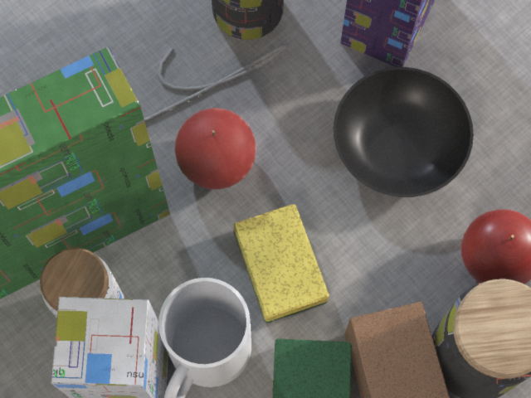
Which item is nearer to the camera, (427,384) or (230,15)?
(427,384)

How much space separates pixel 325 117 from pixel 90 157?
1.065 ft

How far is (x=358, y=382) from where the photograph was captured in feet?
3.309

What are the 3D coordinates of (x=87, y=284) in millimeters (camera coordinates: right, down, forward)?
(-151, 73, 929)

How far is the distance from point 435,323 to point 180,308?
9.61 inches

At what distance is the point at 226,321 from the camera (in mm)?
1034

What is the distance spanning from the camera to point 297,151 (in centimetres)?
109.2

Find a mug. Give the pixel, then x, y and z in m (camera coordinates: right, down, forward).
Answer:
(205, 334), at (-0.057, 0.128, 1.030)

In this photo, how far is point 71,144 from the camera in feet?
2.662

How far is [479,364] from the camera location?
2.922 ft

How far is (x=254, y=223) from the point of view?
3.416ft

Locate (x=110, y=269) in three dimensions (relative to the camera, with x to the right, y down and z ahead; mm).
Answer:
(-149, 68, 1054)

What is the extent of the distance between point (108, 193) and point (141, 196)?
0.052m

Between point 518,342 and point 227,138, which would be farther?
point 227,138

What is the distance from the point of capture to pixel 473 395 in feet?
3.223

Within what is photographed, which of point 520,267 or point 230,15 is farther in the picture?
point 230,15

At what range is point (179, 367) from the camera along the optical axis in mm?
928

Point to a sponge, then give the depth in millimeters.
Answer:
(280, 263), 1029 millimeters

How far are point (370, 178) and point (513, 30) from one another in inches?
9.07
